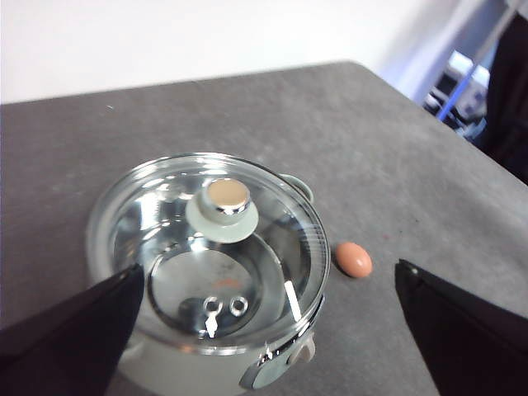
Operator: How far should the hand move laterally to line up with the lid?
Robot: The side-to-side move that centers the gripper on the lid is 0.040 m left.
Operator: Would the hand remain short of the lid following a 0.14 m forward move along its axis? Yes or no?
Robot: yes
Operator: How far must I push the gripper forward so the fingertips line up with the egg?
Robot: Moving straight along its axis, the tool tip reaches the level of the egg after 0.361 m.
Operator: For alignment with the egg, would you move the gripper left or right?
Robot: Relative to the gripper, the egg is on the right.
